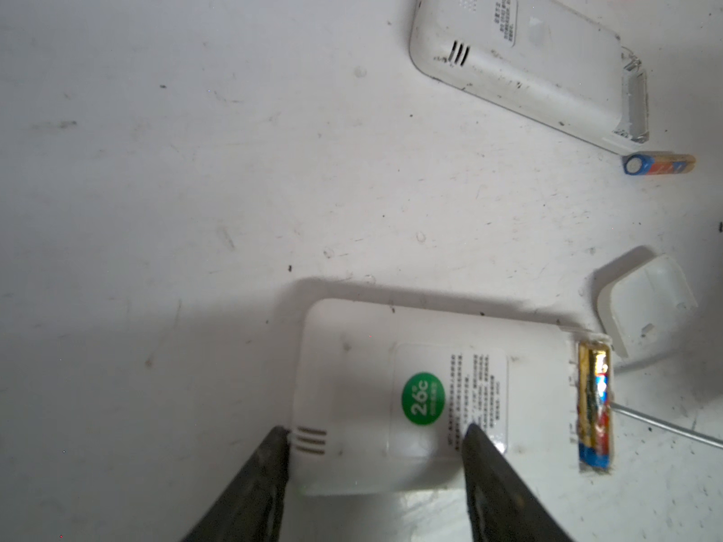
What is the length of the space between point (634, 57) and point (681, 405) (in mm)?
169

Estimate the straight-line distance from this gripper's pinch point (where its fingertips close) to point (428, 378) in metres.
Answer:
0.025

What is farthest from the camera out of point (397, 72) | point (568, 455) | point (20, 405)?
point (397, 72)

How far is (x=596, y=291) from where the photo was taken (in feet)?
0.456

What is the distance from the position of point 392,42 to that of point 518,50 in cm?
5.5

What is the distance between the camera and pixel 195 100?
107 mm

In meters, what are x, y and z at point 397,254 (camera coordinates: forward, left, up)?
(0.117, -0.014, 0.006)

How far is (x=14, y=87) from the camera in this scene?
0.095 metres

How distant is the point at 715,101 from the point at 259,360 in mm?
305

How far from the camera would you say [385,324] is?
0.098m

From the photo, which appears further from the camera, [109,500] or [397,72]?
[397,72]

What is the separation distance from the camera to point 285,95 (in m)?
0.115

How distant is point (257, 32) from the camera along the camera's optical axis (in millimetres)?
116

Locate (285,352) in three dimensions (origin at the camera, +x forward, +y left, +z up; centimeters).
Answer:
(10.4, 2.5, -2.6)

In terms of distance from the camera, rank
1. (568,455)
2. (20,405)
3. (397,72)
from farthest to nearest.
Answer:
(397,72) > (568,455) > (20,405)

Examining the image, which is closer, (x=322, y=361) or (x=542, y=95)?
(x=322, y=361)

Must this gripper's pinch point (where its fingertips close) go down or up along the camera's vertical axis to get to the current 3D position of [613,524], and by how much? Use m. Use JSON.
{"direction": "down", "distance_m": 0.051}

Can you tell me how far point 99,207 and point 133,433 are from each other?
0.210 feet

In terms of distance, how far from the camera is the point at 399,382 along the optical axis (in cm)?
9.6

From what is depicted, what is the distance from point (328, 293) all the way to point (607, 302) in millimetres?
123

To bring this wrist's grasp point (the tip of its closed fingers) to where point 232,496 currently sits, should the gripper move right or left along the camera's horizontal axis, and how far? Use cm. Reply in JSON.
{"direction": "left", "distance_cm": 3.1}

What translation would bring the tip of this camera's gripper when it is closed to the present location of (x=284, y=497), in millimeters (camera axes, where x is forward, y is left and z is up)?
(5, 27, -19)

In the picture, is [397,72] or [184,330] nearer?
[184,330]

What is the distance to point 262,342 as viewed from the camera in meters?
0.103

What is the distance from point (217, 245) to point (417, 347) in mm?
73

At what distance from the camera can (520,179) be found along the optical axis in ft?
0.447

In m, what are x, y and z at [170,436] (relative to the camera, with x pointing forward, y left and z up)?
(0.094, 0.057, -0.046)
